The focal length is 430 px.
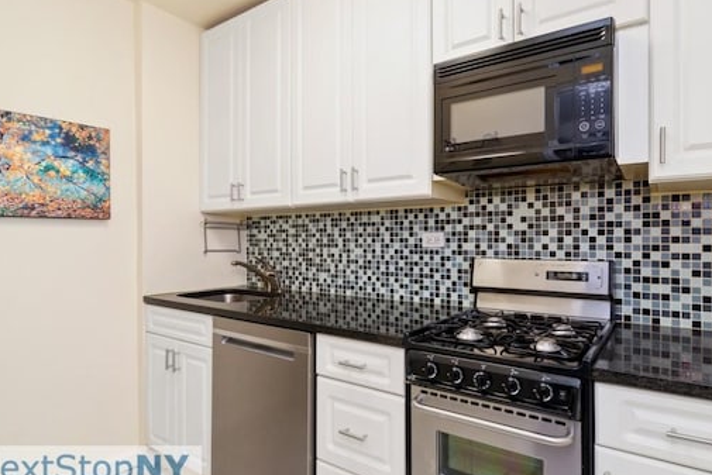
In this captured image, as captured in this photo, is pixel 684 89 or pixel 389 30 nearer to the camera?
pixel 684 89

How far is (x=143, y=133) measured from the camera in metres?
2.41

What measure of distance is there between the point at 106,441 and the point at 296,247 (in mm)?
1408

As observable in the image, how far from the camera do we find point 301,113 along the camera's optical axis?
84.3 inches

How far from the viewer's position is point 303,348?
1.63 m

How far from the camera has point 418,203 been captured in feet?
6.46

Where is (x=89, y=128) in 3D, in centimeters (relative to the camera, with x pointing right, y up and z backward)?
(-133, 54, -224)

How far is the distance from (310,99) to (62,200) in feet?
4.22

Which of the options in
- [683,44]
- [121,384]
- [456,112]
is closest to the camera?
[683,44]

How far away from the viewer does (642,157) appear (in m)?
1.25

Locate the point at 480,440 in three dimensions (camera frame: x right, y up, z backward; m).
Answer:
(0.35, -0.57, -1.19)

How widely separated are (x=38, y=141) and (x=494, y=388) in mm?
2234

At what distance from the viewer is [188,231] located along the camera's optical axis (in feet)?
8.55

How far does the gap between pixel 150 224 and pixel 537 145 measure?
2.03 m

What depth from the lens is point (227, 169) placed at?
251cm

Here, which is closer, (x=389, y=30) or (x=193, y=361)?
(x=389, y=30)

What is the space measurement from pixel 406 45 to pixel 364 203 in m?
0.69

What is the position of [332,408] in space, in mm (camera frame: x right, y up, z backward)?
(-84, -622, -1573)

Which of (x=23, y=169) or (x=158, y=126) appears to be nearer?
(x=23, y=169)

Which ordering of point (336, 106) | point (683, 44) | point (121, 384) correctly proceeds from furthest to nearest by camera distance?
point (121, 384), point (336, 106), point (683, 44)

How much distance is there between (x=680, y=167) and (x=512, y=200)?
67 centimetres

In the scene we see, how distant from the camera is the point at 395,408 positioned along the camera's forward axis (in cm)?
140

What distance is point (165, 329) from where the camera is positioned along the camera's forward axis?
2271 mm
